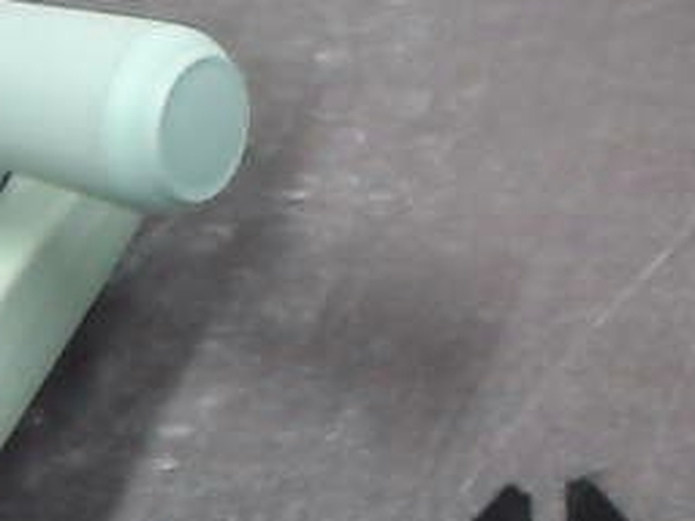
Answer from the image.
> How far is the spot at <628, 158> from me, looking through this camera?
Approx. 385 millimetres
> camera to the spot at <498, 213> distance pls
Approx. 369 millimetres
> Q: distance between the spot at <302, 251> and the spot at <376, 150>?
Approx. 57 millimetres
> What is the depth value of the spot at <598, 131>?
Approx. 400 millimetres
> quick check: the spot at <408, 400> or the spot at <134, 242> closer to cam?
The spot at <408, 400>
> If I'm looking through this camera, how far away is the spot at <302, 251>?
Approx. 364 millimetres
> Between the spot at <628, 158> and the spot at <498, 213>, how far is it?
Approx. 51 millimetres
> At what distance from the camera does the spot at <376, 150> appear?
Approx. 405 millimetres
